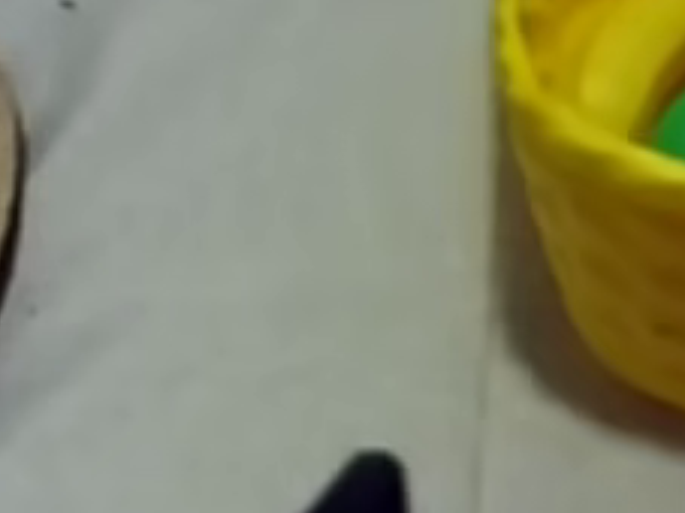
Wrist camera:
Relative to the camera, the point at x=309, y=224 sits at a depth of 358 millimeters.
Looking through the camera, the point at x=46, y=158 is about 390 millimeters away.
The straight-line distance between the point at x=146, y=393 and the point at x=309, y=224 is 74 millimeters.
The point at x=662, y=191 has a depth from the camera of 220 millimeters.
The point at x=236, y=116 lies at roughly 393 millimeters from the camera.
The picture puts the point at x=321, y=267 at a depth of 348 millimeters.
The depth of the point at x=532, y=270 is 339 millimeters.
